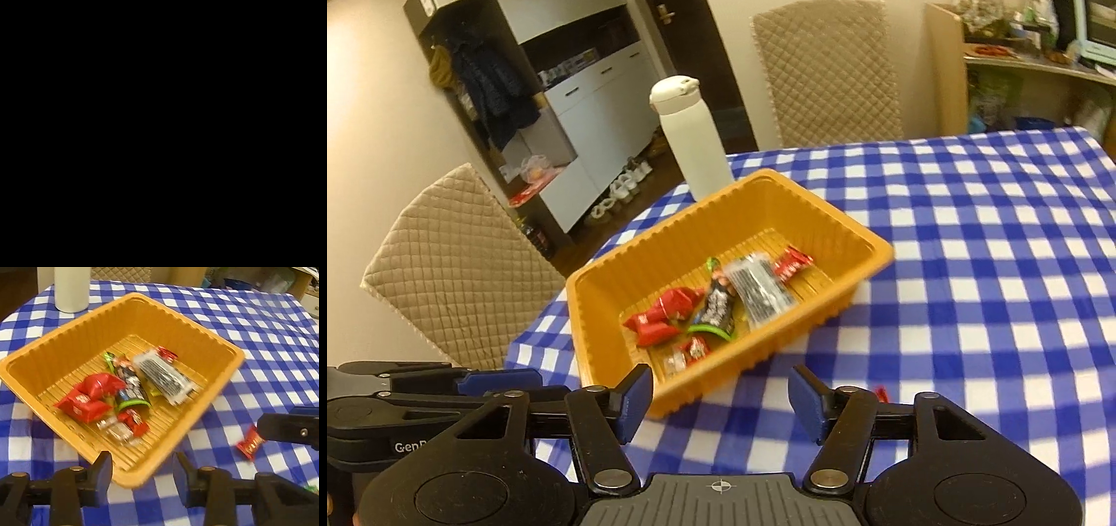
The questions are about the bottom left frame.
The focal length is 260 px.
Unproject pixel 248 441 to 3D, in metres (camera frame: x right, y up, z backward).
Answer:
(0.117, -0.059, -0.330)

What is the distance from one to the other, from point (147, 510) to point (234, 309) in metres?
0.514

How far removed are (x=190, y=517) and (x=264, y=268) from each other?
1.559m

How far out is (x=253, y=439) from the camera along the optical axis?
331 millimetres

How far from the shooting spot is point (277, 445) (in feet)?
1.162

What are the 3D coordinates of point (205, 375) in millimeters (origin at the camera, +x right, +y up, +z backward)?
(72, 33, -410)

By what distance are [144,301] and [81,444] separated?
28.0 cm

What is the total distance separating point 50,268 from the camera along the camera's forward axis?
120.6 centimetres

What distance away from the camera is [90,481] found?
0.095 m

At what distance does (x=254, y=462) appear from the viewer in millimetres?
328

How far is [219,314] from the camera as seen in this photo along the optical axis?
0.565 metres

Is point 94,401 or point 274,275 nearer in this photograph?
point 94,401

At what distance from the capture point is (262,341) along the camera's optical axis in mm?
530

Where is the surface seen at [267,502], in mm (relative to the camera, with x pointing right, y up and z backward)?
(34, -33, -73)

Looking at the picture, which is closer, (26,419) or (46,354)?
(26,419)

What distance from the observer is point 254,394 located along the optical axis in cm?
41.3

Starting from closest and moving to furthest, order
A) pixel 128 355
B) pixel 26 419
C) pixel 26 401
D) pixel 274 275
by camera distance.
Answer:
pixel 26 401 < pixel 26 419 < pixel 128 355 < pixel 274 275

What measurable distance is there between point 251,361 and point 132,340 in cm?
22.6

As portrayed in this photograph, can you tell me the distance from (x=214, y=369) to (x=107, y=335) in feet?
0.570

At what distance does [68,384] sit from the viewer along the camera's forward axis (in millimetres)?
348

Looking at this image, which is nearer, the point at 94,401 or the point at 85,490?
the point at 85,490

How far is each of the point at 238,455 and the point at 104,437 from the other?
0.569 feet

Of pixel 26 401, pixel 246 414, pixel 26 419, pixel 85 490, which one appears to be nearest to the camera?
pixel 85 490
